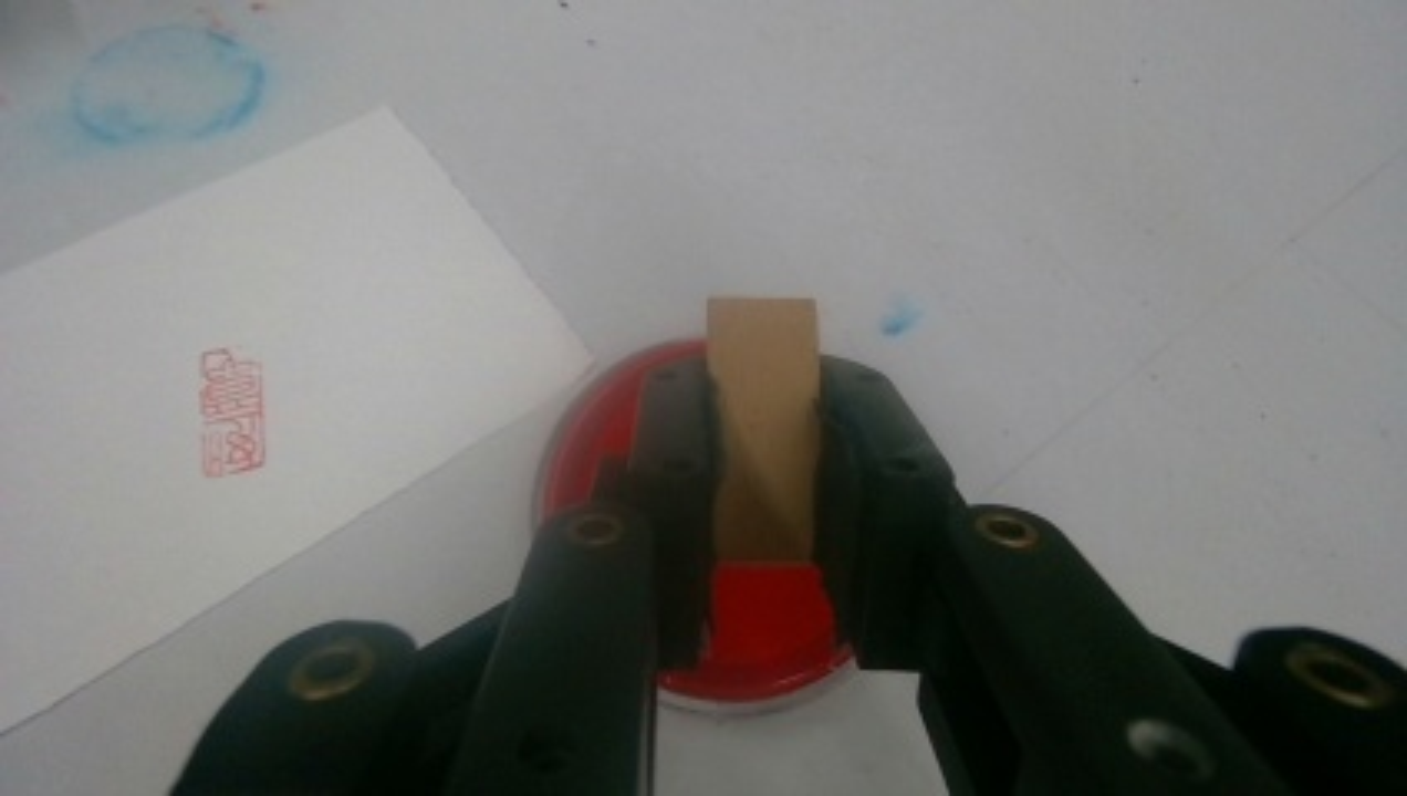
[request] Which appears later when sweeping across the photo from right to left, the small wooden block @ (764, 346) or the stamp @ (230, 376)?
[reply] The stamp
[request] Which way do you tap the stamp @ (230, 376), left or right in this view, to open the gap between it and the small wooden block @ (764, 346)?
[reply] Left
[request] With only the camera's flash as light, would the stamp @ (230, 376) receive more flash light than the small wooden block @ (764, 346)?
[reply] No
